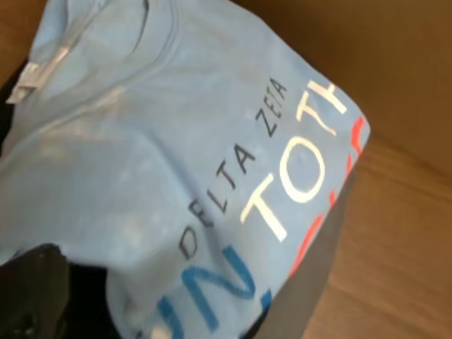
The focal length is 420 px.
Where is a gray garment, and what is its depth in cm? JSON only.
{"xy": [185, 140], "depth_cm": 23.8}
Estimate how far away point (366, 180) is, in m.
0.428
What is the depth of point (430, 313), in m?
0.401
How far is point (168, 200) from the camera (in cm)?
21.6
